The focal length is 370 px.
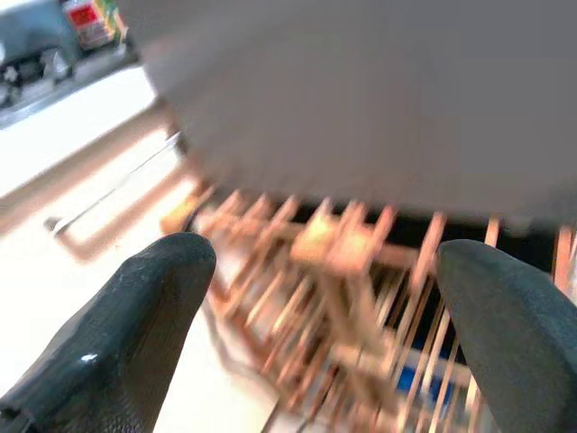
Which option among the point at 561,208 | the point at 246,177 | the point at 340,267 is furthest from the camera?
the point at 246,177

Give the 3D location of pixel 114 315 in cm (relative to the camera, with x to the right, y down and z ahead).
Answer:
(-3.0, 1.6, 6.1)

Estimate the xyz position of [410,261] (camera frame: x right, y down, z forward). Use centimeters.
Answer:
(10.4, 3.7, 32.1)

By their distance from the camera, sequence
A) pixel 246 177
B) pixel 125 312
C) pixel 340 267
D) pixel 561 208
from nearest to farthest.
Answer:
pixel 125 312 → pixel 561 208 → pixel 340 267 → pixel 246 177

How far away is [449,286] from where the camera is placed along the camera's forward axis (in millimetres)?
94

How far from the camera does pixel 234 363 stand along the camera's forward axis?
2.089 ft

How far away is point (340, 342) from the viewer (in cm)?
45.4

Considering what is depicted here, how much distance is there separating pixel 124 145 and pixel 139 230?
10.1cm

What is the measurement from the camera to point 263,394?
745 millimetres

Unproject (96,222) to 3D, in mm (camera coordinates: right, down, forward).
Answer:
(-209, 4, 389)

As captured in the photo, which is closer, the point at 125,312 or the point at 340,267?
the point at 125,312

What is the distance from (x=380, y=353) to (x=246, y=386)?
357mm

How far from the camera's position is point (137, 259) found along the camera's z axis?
7.6cm

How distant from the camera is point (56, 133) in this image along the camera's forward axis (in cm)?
33.9

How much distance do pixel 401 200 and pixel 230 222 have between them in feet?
0.687

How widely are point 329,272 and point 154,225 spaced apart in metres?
0.236

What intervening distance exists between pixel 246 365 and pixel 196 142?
0.423m

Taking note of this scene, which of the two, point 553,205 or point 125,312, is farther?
point 553,205

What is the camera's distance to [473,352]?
0.269ft

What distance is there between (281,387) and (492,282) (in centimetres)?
69.7

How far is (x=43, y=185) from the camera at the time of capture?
343 mm

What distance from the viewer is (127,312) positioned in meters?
0.062

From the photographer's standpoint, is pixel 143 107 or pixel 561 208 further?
pixel 143 107
